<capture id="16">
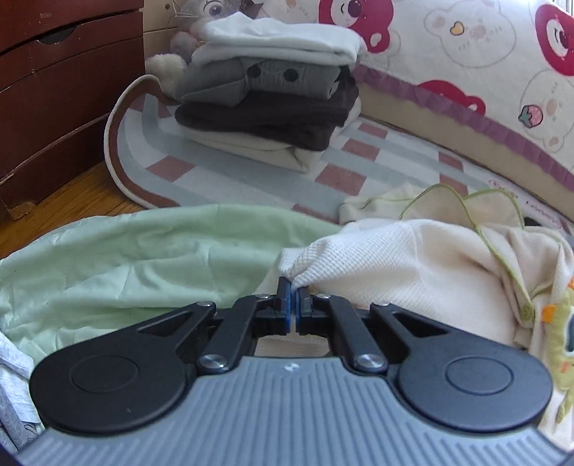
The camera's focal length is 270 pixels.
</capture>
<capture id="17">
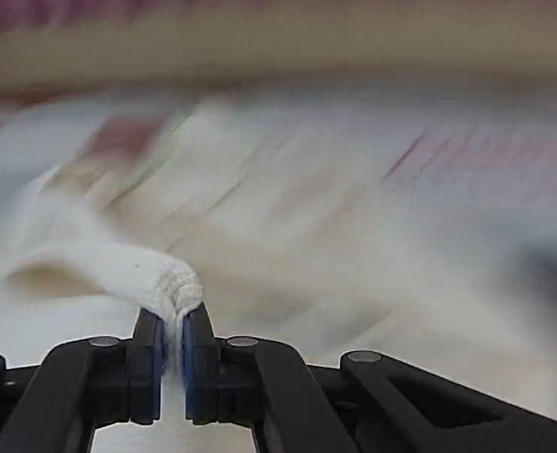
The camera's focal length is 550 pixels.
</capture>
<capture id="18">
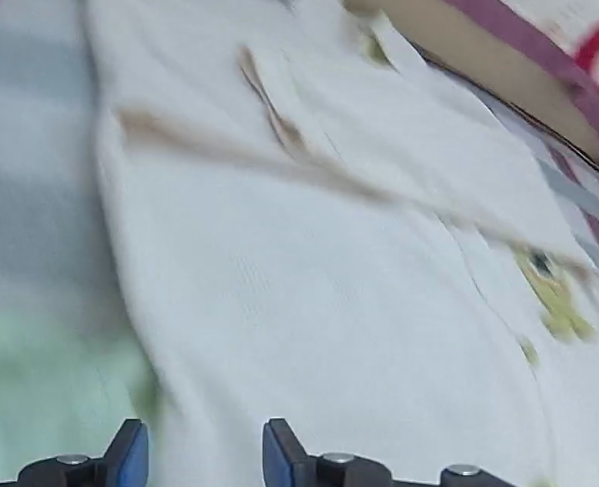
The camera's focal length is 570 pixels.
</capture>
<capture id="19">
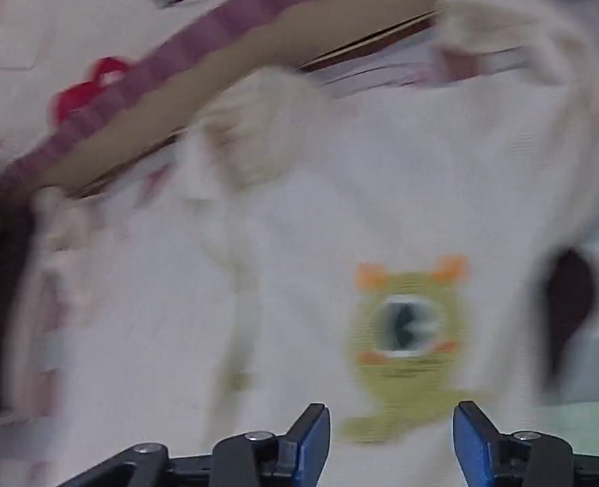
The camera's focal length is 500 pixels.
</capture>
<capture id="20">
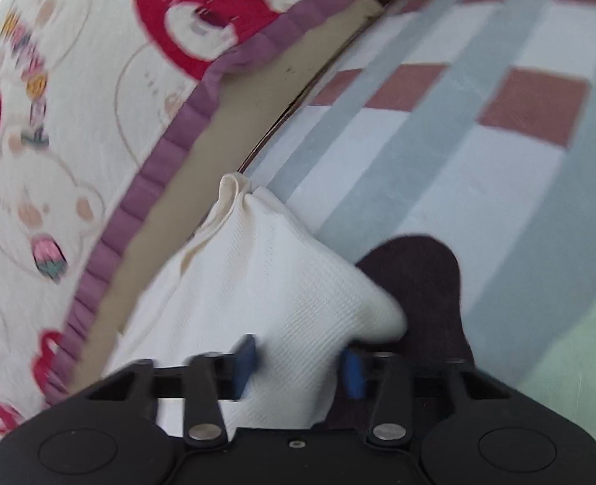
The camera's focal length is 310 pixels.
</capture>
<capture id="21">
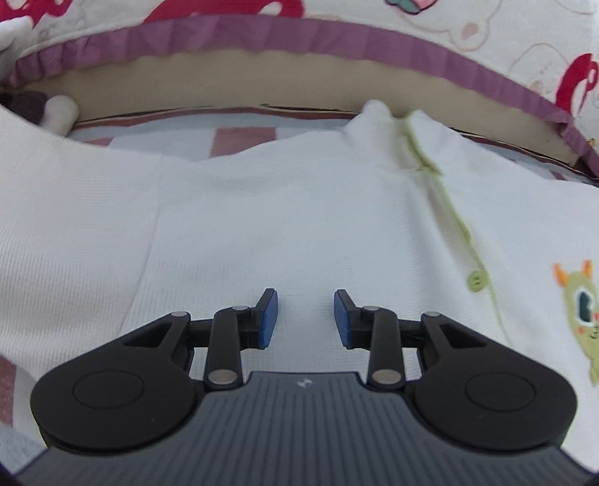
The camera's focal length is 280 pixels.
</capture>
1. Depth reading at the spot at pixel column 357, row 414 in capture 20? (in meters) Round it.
0.11
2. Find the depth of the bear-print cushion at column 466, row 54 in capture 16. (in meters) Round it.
0.45
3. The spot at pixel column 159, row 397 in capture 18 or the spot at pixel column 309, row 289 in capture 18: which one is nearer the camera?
spot at pixel column 159, row 397 in capture 18
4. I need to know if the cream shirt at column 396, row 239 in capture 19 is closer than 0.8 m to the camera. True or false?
true
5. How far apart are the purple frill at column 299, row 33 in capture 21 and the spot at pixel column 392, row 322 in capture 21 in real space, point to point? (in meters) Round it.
0.31
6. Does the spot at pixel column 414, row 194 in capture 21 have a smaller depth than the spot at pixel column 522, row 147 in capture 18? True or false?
true
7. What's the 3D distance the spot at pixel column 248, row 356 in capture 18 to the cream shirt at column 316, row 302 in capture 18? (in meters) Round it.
0.07
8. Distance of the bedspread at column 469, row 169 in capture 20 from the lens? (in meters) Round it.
0.14
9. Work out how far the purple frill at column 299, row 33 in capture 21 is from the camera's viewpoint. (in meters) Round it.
0.26
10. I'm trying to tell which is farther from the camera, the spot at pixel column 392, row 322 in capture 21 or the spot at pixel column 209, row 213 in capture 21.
spot at pixel column 209, row 213 in capture 21
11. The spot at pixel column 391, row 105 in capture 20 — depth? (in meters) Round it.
0.24
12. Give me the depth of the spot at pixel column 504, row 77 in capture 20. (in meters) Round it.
0.15
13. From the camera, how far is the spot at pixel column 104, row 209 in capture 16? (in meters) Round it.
0.32
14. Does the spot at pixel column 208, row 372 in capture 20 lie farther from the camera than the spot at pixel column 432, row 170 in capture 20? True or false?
false
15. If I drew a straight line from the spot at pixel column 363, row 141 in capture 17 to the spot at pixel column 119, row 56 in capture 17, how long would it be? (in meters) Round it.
0.27
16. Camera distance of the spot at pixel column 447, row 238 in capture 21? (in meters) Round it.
0.21
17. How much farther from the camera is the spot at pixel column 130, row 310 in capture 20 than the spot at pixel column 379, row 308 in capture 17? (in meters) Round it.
0.12
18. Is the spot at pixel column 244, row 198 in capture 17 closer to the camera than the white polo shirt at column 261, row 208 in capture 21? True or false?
false
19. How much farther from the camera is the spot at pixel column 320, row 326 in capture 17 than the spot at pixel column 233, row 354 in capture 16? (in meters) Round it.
0.26
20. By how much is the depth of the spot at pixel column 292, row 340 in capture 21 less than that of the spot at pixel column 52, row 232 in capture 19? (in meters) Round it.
0.62
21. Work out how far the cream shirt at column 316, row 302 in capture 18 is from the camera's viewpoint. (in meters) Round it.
0.31
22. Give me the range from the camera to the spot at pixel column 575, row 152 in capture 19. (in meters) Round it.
0.32
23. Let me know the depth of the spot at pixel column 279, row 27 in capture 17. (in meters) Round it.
0.46
